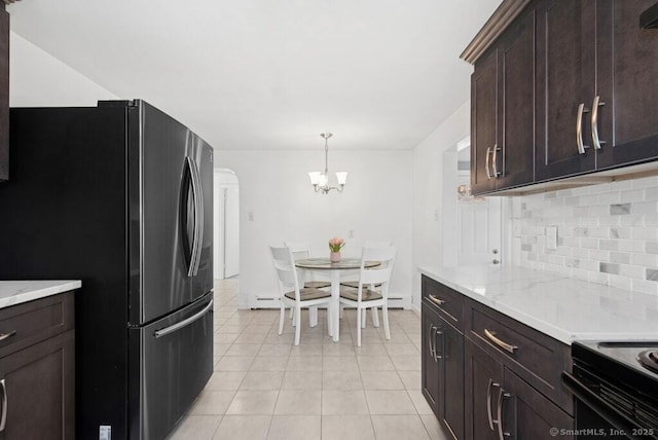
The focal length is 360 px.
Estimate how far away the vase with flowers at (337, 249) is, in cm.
439.5
